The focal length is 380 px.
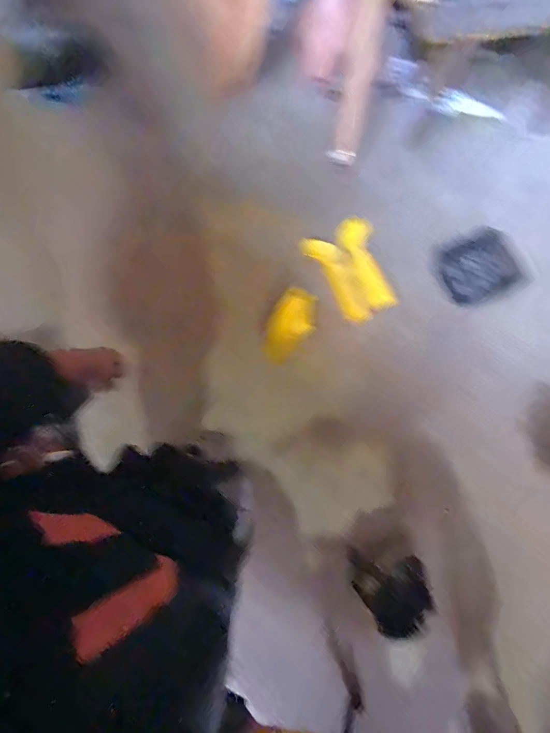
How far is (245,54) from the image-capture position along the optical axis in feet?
5.627

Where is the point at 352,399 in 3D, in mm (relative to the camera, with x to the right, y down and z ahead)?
(329, 141, 1616)

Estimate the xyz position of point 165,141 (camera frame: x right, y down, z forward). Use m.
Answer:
(-0.536, -1.110, 1.886)

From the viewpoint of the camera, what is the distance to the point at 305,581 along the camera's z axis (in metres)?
1.430

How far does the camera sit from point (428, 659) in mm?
1381

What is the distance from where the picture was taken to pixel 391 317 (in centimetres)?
160.8

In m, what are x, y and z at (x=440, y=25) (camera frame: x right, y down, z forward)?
(0.693, -1.428, 1.605)

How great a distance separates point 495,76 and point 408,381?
142.3 cm

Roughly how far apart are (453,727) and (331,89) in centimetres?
250.3

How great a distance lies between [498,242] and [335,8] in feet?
3.783

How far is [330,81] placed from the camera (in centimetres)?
170.1

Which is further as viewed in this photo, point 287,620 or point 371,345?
point 371,345

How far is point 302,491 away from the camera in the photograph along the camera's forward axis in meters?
1.538

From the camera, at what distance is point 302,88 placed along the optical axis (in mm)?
1744

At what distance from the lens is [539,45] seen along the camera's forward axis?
1.619m

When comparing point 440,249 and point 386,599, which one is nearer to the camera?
point 386,599

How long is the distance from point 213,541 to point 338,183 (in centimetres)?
187.3

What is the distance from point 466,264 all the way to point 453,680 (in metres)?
1.612

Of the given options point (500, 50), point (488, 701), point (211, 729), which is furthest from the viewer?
point (500, 50)

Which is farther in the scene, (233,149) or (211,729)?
(233,149)

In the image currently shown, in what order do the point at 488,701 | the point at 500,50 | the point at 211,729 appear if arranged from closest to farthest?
1. the point at 211,729
2. the point at 488,701
3. the point at 500,50

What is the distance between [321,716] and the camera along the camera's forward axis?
1.191 meters

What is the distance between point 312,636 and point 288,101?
7.293 feet
